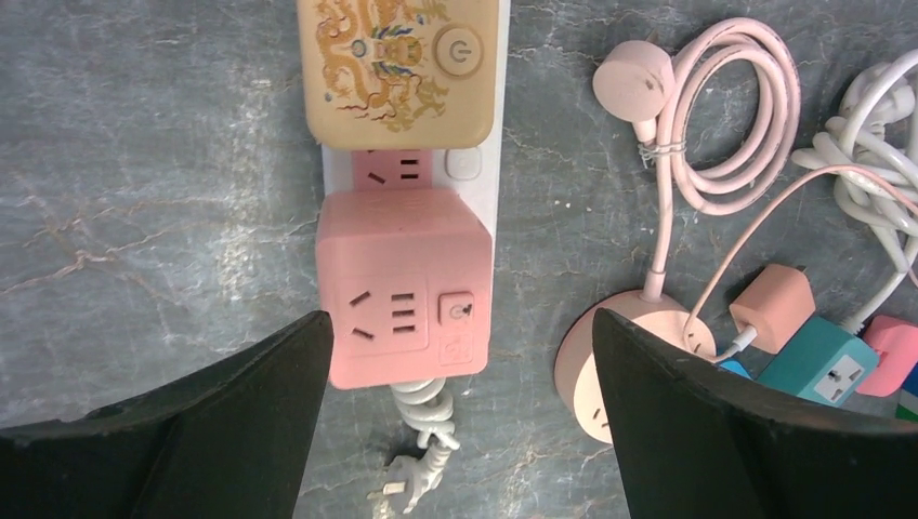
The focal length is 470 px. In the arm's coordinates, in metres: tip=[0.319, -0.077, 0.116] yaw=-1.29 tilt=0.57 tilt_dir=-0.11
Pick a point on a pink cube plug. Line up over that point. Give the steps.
Pink cube plug: pixel (403, 283)
Going straight down, the gripper lands at: (449, 299)
Gap right in the picture ≈ -0.016 m
Gap up in the picture ≈ 0.007 m
Picture right, in the arm's axes = (cos(yaw), sin(yaw)) = (cos(-1.29), sin(-1.29)) = (0.277, -0.961)
Picture up, in the arm's axes = (-sin(yaw), cos(yaw)) = (0.961, 0.277)
Move = gap right * picture right + gap up * picture up = -0.016 * (0.277, -0.961) + 0.007 * (0.961, 0.277) = (0.002, 0.017) m
Goal = tip + move = (0.319, -0.077) + (0.002, 0.017) = (0.321, -0.060) m
Length of the move = sqrt(0.002^2 + 0.017^2) = 0.017 m
Lined up to begin with (within 0.02 m)? 0.017 < 0.02, so yes
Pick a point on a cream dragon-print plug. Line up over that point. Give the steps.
Cream dragon-print plug: pixel (401, 65)
Going straight down, the gripper lands at: (449, 299)
Gap right in the picture ≈ -0.014 m
Gap up in the picture ≈ 0.075 m
Picture right, in the arm's axes = (cos(yaw), sin(yaw)) = (cos(-1.29), sin(-1.29)) = (0.277, -0.961)
Picture up, in the arm's axes = (-sin(yaw), cos(yaw)) = (0.961, 0.277)
Move = gap right * picture right + gap up * picture up = -0.014 * (0.277, -0.961) + 0.075 * (0.961, 0.277) = (0.068, 0.034) m
Goal = tip + move = (0.319, -0.077) + (0.068, 0.034) = (0.387, -0.043) m
Length of the move = sqrt(0.068^2 + 0.034^2) = 0.076 m
Lined up to begin with (within 0.02 m)? 0.076 >= 0.02, so no
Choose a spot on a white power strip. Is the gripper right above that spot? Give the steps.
White power strip: pixel (476, 173)
Going straight down, the gripper lands at: (449, 299)
Gap right in the picture ≈ 0.026 m
Gap up in the picture ≈ 0.032 m
Picture right, in the arm's axes = (cos(yaw), sin(yaw)) = (cos(-1.29), sin(-1.29)) = (0.277, -0.961)
Picture up, in the arm's axes = (-sin(yaw), cos(yaw)) = (0.961, 0.277)
Move = gap right * picture right + gap up * picture up = 0.026 * (0.277, -0.961) + 0.032 * (0.961, 0.277) = (0.038, -0.016) m
Goal = tip + move = (0.319, -0.077) + (0.038, -0.016) = (0.357, -0.093) m
Length of the move = sqrt(0.038^2 + (-0.016)^2) = 0.041 m
Lined up (within 0.02 m)? 0.041 >= 0.02, so no
